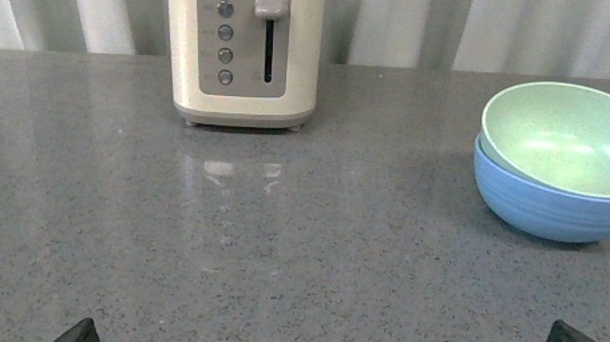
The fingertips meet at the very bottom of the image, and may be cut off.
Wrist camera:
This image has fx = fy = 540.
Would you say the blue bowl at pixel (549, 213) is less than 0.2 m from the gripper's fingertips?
No.

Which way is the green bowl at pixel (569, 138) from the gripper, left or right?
Right.

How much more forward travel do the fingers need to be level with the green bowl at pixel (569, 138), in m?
0.340 m.

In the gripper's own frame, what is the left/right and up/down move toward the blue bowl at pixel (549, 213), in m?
0.185 m right / 0.104 m down.

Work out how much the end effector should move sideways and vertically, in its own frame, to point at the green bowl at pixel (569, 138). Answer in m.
0.242 m right / 0.087 m down.

